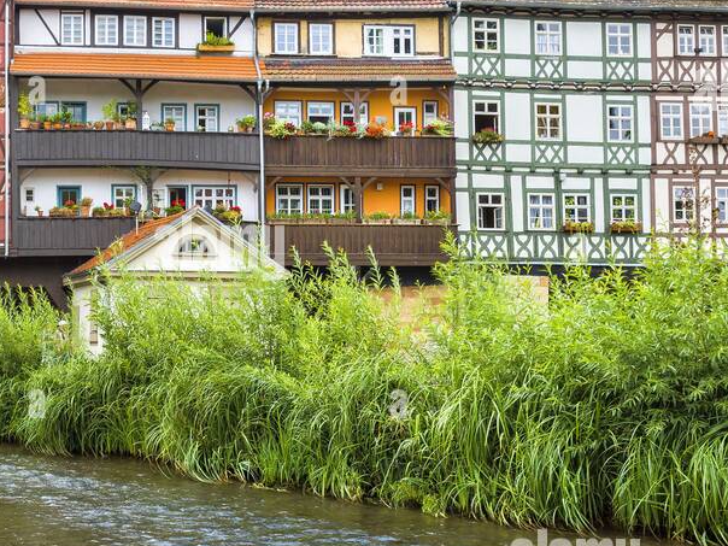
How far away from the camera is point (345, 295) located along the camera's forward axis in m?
15.7

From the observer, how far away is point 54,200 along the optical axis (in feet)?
107

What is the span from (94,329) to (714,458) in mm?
13591

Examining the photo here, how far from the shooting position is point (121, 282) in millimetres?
18309

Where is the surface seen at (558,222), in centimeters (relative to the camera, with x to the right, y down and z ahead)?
(552, -144, 3626)

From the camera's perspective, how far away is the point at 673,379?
37.9 feet

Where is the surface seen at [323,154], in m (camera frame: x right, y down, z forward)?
(-1.12, -3.22, 33.73)

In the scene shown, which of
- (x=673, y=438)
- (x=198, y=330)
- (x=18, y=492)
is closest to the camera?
(x=673, y=438)

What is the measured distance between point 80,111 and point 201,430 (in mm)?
20141

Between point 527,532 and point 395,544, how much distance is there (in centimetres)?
141

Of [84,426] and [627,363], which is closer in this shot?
[627,363]

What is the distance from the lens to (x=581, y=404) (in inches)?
469

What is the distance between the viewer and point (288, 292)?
54.2 ft

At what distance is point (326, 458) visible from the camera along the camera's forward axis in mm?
13957

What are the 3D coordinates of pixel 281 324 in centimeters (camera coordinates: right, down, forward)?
(-110, 69, 1630)

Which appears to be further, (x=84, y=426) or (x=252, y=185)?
(x=252, y=185)

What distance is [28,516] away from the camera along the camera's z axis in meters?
12.1

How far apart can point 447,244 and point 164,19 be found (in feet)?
71.8

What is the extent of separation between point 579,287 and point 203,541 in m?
4.91

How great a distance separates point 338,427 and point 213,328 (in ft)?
11.3

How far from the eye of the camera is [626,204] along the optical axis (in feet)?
121

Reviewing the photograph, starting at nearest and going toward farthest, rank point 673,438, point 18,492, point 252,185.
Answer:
point 673,438 < point 18,492 < point 252,185

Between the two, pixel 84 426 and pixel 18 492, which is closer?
pixel 18 492
